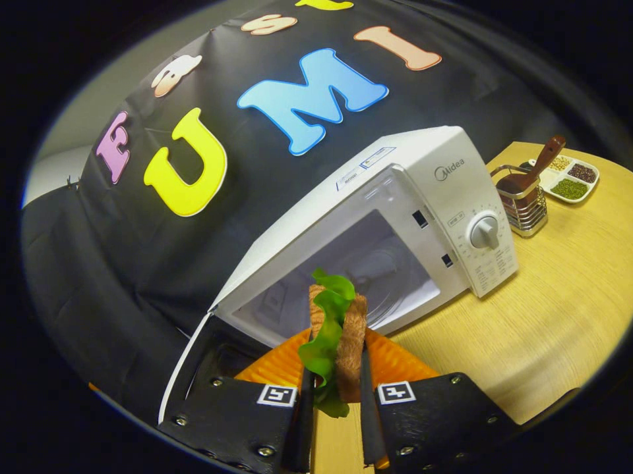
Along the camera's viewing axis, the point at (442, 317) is 24.1 cm out.
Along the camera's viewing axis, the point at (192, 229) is 57.8 cm out.
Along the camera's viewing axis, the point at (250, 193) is 54.0 cm out.
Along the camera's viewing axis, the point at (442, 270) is 21.2 cm out.
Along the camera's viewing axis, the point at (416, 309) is 24.5 cm out.
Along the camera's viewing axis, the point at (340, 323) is 11.6 cm out.
